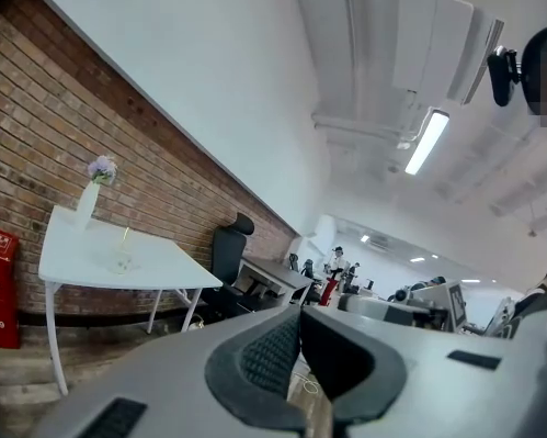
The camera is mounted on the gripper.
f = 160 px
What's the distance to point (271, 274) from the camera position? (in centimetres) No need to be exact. about 193 centimetres
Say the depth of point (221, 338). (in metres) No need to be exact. about 0.07 metres
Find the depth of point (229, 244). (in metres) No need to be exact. about 1.63 metres
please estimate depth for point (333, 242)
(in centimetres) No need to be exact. about 484 centimetres
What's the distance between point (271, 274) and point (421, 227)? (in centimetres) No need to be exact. about 331 centimetres
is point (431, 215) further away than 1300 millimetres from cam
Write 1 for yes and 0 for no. 1
